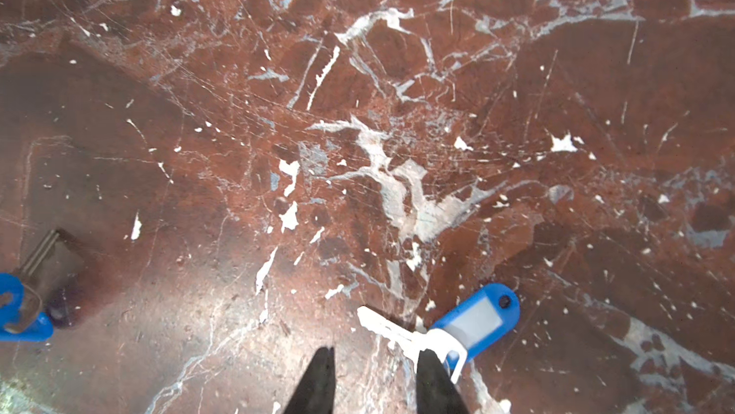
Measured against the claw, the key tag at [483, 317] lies right.
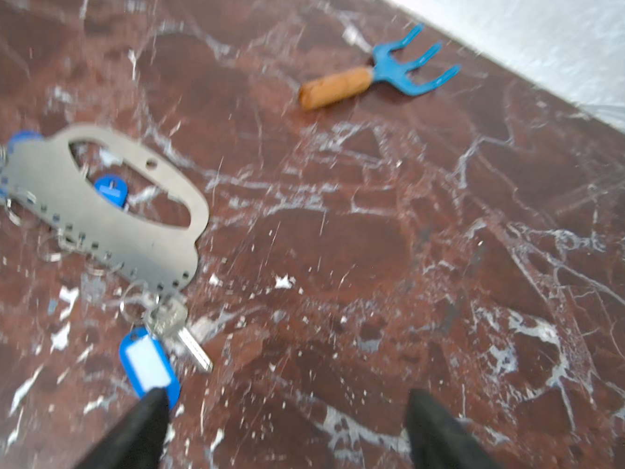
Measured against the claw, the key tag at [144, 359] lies left.
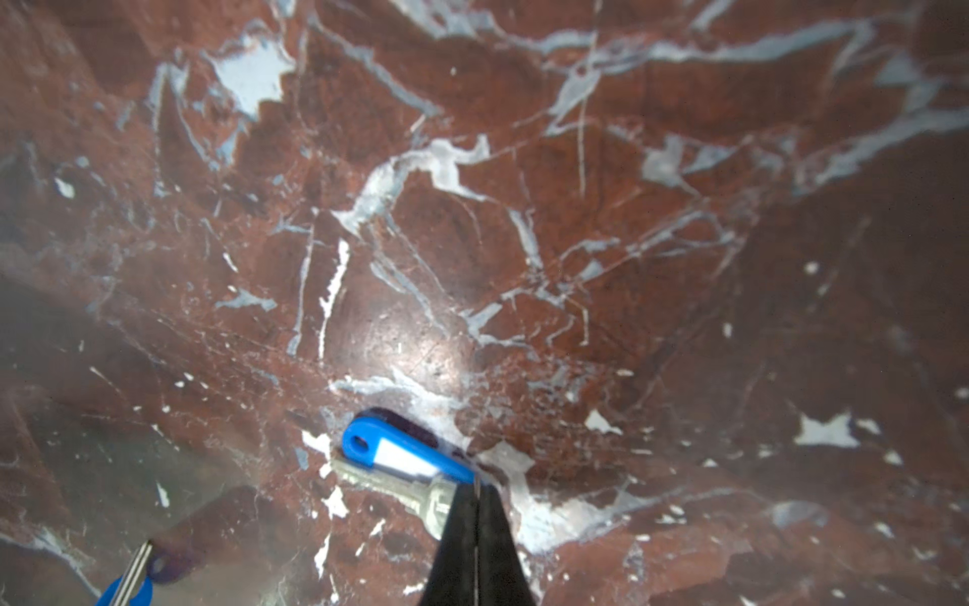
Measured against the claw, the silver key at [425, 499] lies left.
